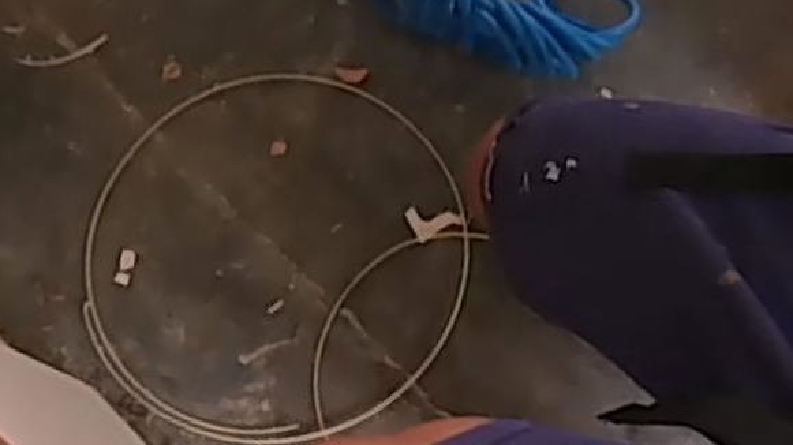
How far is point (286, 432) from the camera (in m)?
0.81
